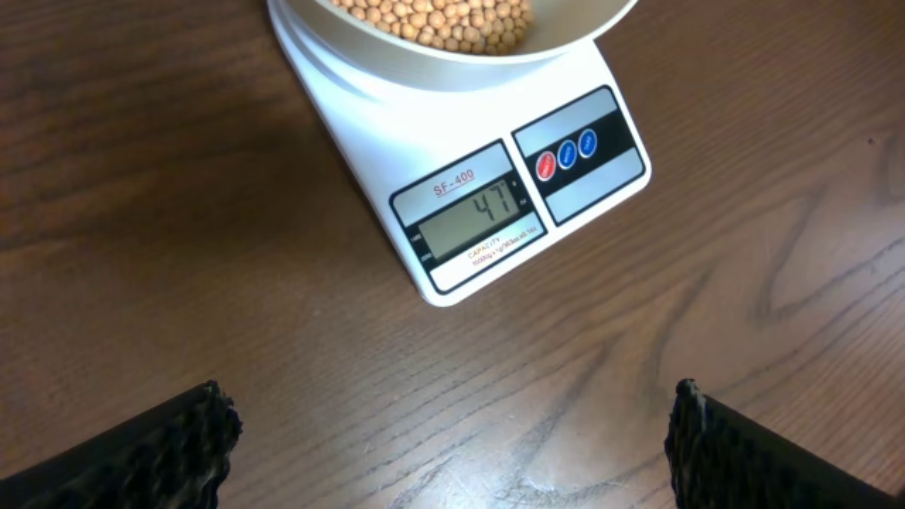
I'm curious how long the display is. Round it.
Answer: 2 inches
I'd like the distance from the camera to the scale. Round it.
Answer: 9 inches
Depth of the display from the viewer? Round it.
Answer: 9 inches
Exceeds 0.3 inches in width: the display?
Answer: Yes
